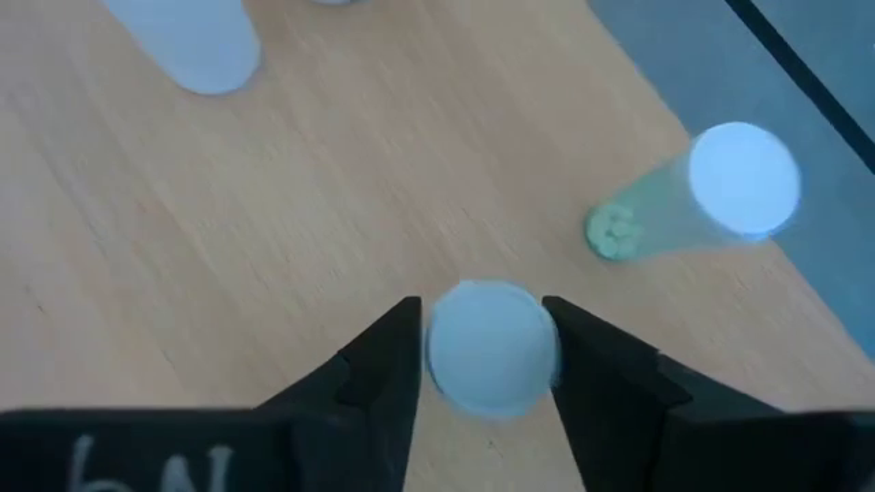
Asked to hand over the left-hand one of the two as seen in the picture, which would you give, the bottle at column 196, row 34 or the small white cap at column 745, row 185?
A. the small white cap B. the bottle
B.
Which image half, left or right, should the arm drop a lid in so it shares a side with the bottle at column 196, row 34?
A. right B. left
B.
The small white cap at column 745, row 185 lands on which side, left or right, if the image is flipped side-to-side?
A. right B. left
B.
